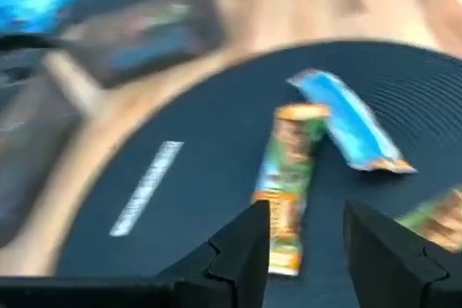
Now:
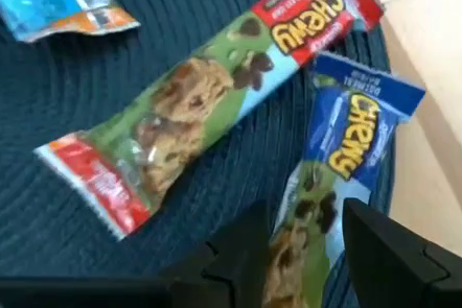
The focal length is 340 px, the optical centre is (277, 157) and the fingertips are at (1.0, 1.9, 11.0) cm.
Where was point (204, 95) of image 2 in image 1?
out of view
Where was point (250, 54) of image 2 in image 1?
out of view
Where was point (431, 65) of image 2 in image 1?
out of view
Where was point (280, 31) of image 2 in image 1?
out of view
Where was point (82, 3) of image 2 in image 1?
[387, 153]
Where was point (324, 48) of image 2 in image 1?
out of view
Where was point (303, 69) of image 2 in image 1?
out of view
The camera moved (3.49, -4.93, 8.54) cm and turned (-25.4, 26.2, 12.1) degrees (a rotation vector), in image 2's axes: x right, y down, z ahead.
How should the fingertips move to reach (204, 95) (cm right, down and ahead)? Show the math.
Same point in image 1: out of view, so can't triangulate
Depth ≈ 12.5 cm
Right of the camera = (x − centre x) × depth ÷ focal length = (204 − 277) × 12.5 ÷ 340 = -2.7 cm
Down from the camera = (y − centre y) × depth ÷ focal length = (95 − 157) × 12.5 ÷ 340 = -2.3 cm
From the fingertips = (right, down, depth) − fingertips = (-2.7, -2.3, 12.5) − (1.0, 1.9, 11.0) = (-3.7, -4.2, 1.5) cm
Would closing now pinch that exact spot? no
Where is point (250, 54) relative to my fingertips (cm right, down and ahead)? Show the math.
Same point in image 1: out of view, so can't triangulate
Depth ≈ 12.9 cm
Right of the camera = (x − centre x) × depth ÷ focal length = (250 − 277) × 12.9 ÷ 340 = -1.0 cm
Down from the camera = (y − centre y) × depth ÷ focal length = (54 − 157) × 12.9 ÷ 340 = -3.9 cm
From the fingertips = (right, down, depth) − fingertips = (-1.0, -3.9, 12.9) − (1.0, 1.9, 11.0) = (-2.0, -5.8, 1.9) cm
Would closing now pinch that exact spot? no
